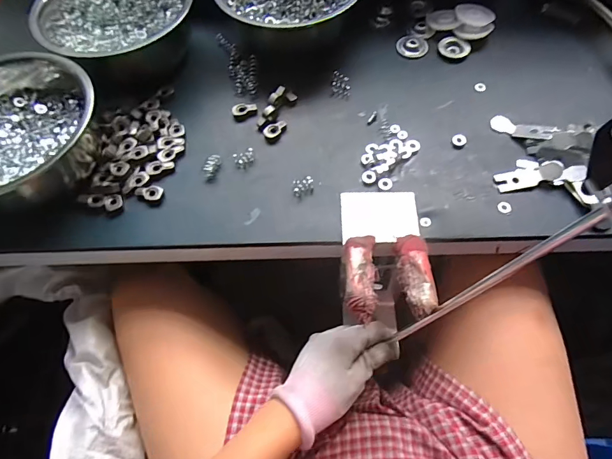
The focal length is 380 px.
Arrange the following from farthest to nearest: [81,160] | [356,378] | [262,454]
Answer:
[81,160], [356,378], [262,454]

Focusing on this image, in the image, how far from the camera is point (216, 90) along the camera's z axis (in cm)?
47.0

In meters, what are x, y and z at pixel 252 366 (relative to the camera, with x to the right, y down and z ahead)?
(-0.064, 0.165, 0.455)

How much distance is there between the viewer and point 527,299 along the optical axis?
1.296ft

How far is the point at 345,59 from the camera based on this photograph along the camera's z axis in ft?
1.573

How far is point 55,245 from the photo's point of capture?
0.399 m

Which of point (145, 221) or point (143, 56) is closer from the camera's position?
point (145, 221)

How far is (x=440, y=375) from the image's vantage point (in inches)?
16.71

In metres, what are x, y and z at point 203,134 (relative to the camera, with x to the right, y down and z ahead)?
(-0.117, -0.109, 0.436)

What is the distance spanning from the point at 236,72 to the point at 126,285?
294 millimetres

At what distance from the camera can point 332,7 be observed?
19.26 inches

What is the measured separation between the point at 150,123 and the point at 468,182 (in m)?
0.355

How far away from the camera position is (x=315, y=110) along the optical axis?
454mm

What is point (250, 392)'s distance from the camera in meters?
0.420

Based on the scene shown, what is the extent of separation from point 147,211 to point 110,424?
0.227 m

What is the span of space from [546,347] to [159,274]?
43.2cm

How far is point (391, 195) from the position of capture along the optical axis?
391mm

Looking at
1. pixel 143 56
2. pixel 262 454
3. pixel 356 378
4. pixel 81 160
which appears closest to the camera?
pixel 262 454

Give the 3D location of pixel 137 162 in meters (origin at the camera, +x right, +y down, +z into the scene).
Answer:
(-0.180, -0.072, 0.406)

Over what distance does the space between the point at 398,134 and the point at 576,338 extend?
0.558 metres

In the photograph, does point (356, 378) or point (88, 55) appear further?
point (88, 55)

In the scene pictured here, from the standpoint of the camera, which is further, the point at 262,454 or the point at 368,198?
the point at 368,198

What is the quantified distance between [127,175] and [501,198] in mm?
390
